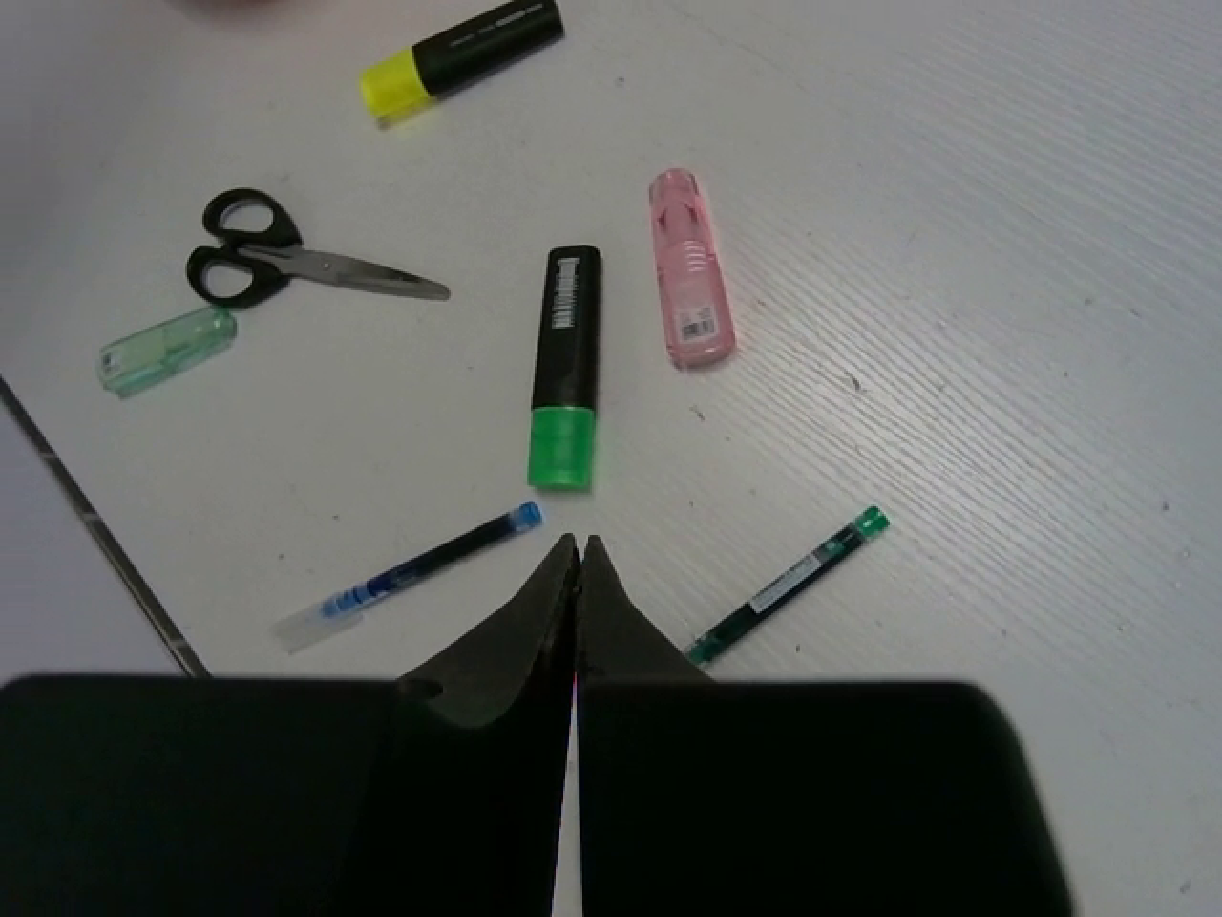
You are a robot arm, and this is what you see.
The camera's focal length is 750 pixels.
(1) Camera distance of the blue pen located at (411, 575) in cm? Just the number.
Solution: 32.9
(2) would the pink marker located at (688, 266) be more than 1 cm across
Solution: Yep
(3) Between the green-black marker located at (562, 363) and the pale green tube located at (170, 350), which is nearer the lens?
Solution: green-black marker
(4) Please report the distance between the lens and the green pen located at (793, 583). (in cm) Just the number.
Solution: 27.6
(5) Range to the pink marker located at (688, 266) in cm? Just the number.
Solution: 30.3
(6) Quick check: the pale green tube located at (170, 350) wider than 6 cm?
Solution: Nope
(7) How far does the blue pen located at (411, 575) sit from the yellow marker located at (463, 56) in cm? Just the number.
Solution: 24.7
